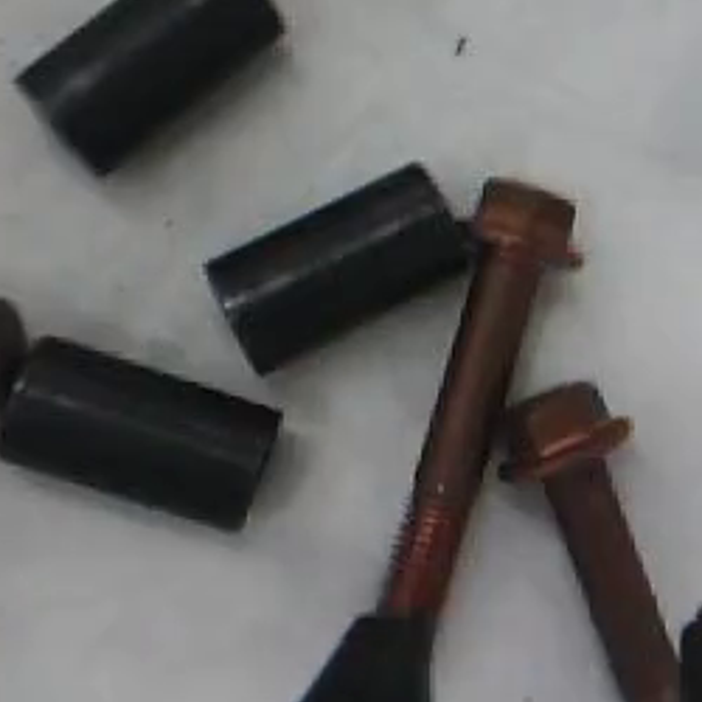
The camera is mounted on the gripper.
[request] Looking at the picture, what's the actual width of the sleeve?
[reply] 17 mm
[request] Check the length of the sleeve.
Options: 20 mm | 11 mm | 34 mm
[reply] 34 mm
